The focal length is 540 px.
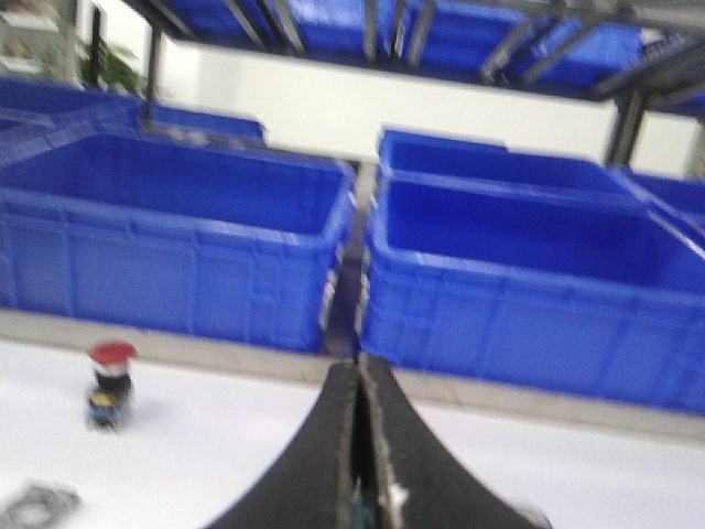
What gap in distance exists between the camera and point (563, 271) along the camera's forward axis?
0.90 meters

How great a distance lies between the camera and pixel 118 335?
24.47 inches

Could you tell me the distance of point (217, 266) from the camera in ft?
1.93

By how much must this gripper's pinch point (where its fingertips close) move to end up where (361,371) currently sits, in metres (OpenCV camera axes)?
(-0.001, -0.009, -0.012)

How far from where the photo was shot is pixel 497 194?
85.8cm

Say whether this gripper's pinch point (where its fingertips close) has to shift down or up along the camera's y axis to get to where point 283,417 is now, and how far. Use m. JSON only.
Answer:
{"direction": "down", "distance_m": 0.138}

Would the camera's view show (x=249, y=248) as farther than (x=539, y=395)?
No

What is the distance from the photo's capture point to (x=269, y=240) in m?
0.57

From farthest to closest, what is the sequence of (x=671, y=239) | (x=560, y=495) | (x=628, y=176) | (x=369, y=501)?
(x=628, y=176)
(x=671, y=239)
(x=560, y=495)
(x=369, y=501)

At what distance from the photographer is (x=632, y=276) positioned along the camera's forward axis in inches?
33.63

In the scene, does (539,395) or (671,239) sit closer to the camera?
(539,395)

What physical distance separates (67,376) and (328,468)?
589mm

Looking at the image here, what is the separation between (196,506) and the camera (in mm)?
431

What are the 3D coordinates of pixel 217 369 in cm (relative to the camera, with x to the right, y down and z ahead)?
(-15.2, 13.6, 62.7)

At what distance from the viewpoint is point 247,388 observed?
23.58 inches

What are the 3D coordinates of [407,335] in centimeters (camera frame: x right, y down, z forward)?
(6.5, 9.4, 60.8)

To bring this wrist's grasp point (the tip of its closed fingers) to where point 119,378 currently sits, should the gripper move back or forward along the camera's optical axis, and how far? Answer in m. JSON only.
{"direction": "forward", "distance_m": 0.376}

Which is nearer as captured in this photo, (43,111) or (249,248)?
(249,248)

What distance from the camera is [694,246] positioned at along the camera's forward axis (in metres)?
0.73

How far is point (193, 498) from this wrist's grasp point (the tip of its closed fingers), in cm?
38.3

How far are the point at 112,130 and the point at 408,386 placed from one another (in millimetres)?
607

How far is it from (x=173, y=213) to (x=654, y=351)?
0.71 meters

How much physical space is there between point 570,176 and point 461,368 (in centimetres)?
69.8

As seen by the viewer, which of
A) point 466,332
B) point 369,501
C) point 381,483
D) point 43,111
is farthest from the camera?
point 43,111

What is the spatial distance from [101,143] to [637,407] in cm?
83.1

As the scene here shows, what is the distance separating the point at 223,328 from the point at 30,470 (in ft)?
0.76

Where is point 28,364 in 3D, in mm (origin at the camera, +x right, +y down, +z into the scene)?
(-343, 120, 585)
